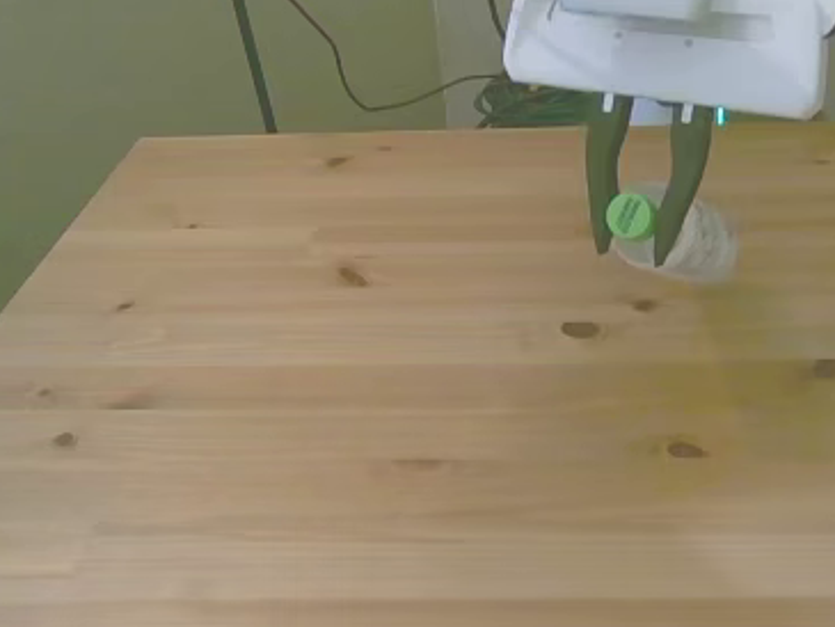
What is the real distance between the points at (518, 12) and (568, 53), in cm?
4.4
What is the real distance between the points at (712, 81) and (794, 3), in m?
0.062
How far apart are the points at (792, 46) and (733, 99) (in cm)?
4.4
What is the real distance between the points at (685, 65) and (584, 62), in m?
0.064
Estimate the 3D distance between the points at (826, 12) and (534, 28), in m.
0.178
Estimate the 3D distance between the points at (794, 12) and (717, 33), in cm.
4.6
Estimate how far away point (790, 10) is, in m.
0.504
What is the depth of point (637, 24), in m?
0.543
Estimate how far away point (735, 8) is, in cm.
51.7
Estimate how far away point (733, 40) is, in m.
0.518
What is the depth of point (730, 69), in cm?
51.8
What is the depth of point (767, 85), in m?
0.509
